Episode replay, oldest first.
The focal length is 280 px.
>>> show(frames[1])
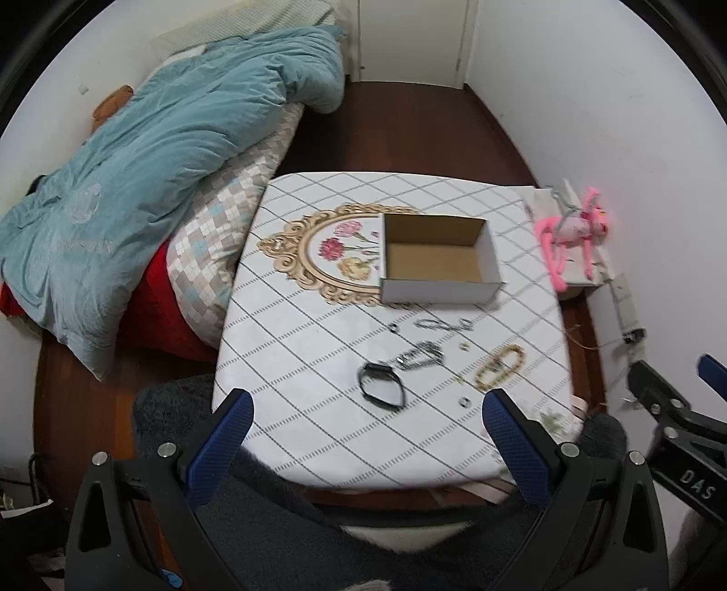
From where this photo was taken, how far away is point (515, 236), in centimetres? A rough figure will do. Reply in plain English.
Depth: 48 centimetres.

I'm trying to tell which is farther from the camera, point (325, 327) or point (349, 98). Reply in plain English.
Point (349, 98) is the farther one.

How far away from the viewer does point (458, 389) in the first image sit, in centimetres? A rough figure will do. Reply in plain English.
The camera is 36 centimetres from point (458, 389) in the first image.

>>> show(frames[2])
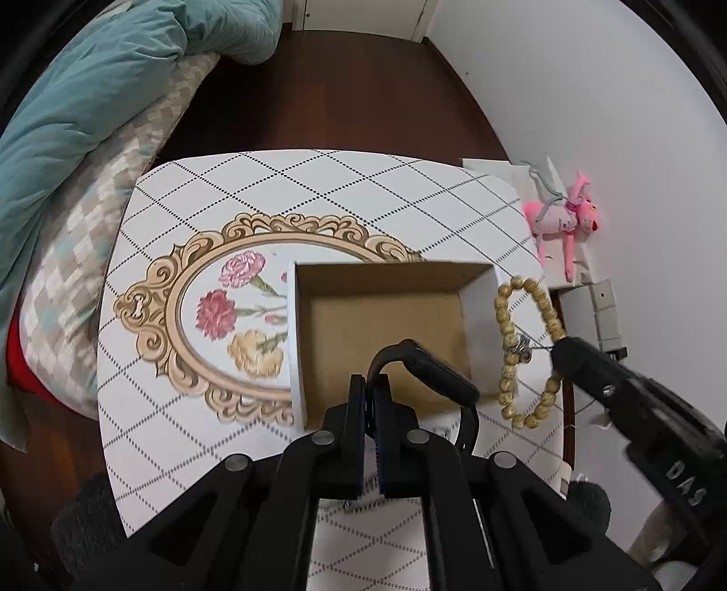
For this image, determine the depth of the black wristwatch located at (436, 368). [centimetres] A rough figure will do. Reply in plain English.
Close to 10 centimetres.

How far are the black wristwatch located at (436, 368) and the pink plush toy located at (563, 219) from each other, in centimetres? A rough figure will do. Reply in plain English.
Looks like 79 centimetres.

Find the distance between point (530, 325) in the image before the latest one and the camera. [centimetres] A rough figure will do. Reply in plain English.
Approximately 40 centimetres.

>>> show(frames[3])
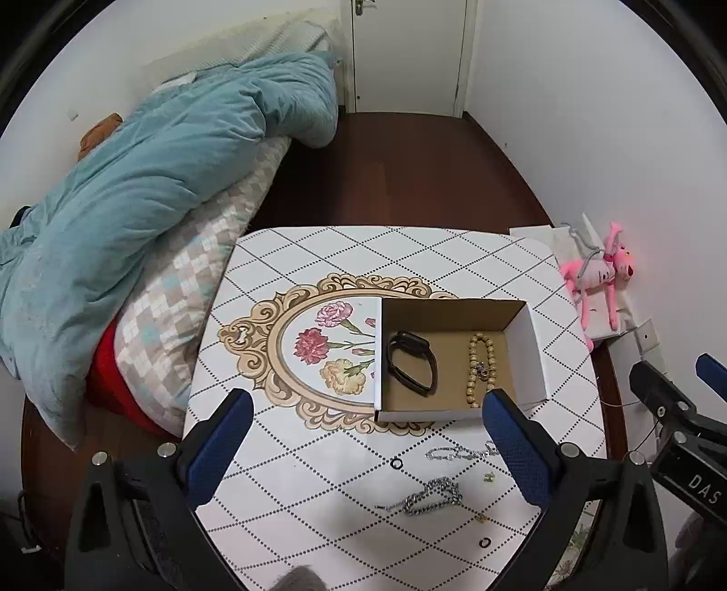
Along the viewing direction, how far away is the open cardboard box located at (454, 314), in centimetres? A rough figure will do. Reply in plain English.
Roughly 31 centimetres from the viewpoint.

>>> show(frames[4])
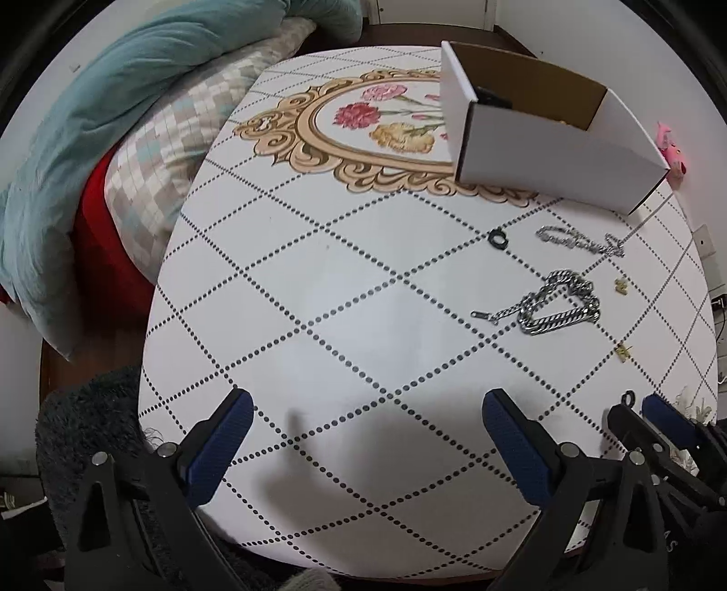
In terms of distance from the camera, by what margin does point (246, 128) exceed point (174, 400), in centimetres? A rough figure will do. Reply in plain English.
My estimate is 7 centimetres.

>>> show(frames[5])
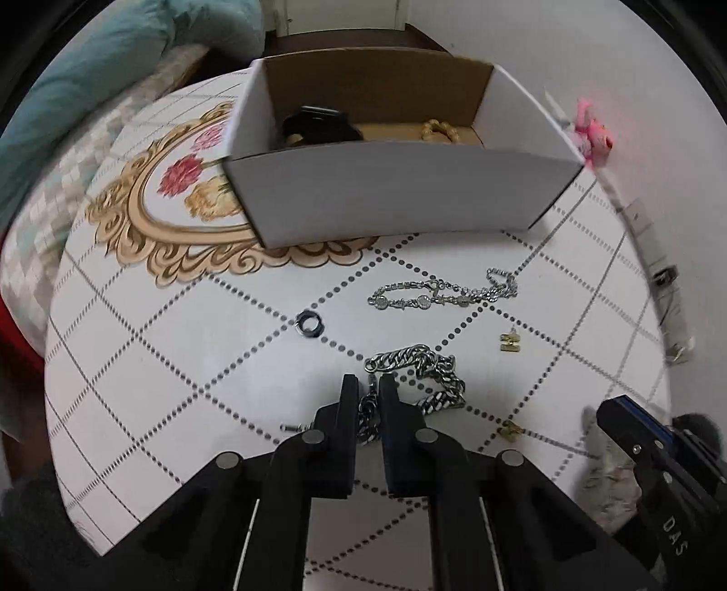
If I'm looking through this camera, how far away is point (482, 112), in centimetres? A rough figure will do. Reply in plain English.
I'd say 17 centimetres.

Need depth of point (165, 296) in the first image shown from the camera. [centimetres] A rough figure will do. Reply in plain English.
It's 42 centimetres away.

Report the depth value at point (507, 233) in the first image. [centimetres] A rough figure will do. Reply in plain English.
48 centimetres, roughly.

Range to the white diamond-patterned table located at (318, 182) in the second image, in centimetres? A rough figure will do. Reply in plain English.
Close to 30 centimetres.

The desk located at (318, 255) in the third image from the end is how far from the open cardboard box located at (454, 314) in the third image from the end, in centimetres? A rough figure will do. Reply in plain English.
Around 22 centimetres, point to point.

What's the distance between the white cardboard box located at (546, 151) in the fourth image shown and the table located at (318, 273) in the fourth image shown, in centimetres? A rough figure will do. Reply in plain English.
~17 centimetres

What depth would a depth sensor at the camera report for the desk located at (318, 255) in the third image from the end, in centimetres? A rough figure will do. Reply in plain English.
Estimated at 41 centimetres.

